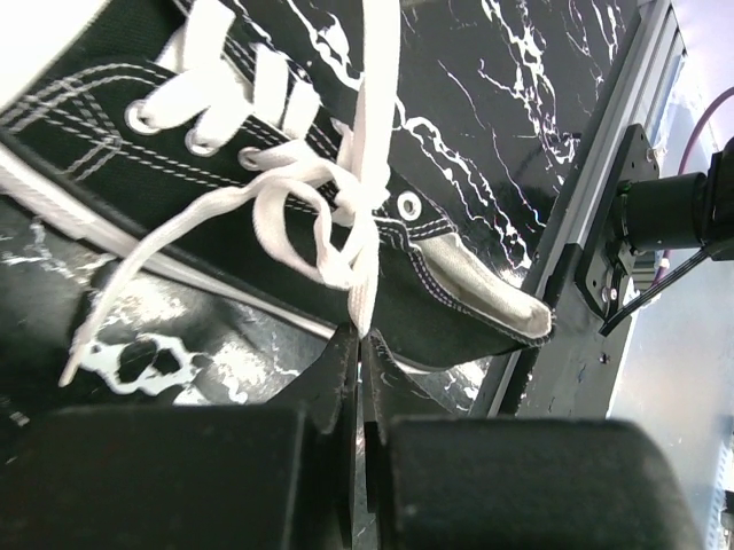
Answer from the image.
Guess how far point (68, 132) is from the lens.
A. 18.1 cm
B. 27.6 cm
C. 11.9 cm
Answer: C. 11.9 cm
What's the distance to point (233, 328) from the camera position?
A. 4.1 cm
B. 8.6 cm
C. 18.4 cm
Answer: C. 18.4 cm
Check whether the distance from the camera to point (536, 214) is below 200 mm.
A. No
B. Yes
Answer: A. No
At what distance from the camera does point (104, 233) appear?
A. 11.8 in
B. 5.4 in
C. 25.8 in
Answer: B. 5.4 in
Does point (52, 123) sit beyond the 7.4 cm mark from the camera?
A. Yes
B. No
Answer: A. Yes
